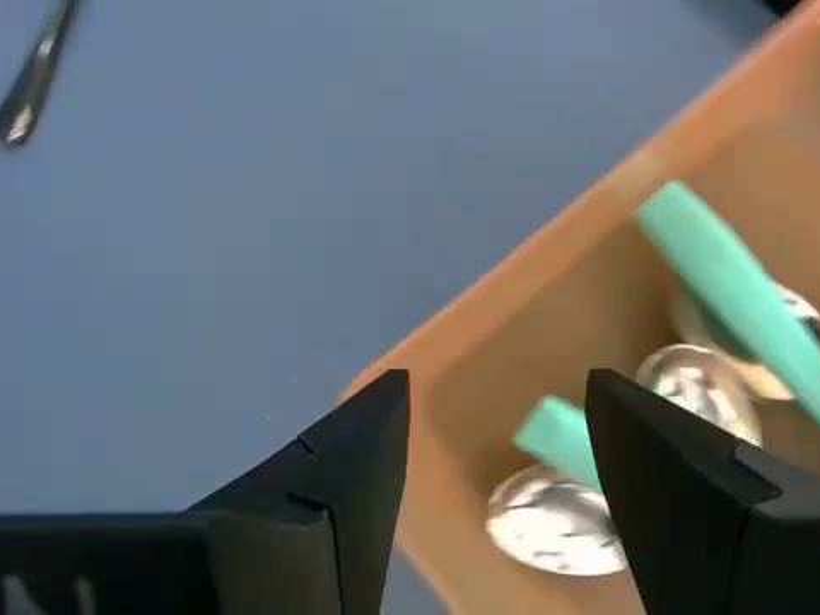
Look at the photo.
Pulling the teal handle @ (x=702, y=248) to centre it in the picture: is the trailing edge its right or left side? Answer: Right.
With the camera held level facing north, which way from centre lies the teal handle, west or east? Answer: East.
